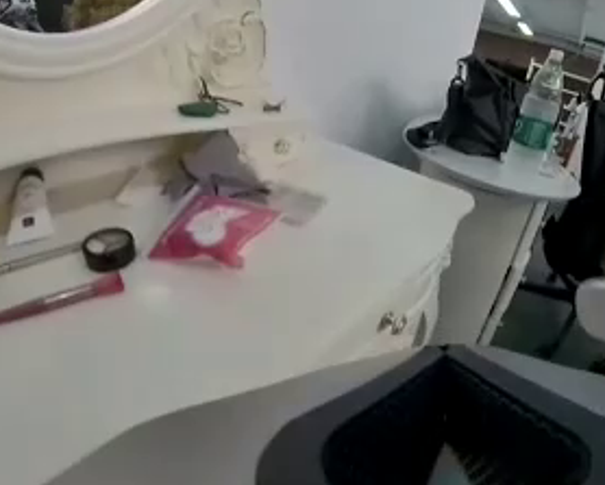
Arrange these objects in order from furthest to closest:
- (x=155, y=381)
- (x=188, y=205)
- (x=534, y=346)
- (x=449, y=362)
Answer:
(x=534, y=346) > (x=188, y=205) > (x=155, y=381) > (x=449, y=362)

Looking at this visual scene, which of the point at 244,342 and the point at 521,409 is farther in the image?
the point at 244,342

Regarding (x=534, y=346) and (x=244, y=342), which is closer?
(x=244, y=342)

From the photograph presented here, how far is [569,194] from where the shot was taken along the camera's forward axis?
0.613 m

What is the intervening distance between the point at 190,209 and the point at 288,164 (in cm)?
23.0

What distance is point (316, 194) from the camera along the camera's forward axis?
18.55 inches

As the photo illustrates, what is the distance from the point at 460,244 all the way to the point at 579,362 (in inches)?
35.04

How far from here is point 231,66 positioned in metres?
0.511

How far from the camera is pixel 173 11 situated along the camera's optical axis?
413 mm

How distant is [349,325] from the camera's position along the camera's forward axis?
28.3cm

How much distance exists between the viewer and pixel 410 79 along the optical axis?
101.5cm

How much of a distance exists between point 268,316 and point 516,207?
692 mm

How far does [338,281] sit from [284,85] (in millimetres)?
472

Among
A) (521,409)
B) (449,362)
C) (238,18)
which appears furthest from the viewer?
(238,18)

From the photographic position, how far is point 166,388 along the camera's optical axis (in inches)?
8.81

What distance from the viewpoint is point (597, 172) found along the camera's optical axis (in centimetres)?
78.2

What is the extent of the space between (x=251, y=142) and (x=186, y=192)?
0.437 feet

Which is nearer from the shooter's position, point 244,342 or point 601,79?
point 244,342

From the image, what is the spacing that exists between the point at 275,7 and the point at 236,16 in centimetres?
9.3

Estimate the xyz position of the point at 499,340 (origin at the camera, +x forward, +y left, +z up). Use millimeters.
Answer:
(1159, -757, -430)

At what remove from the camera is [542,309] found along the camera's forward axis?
127.7cm

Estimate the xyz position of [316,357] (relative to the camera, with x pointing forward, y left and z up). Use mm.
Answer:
(254, -8, -87)

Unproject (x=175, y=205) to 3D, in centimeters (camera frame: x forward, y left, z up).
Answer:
(37.5, 13.8, 3.7)
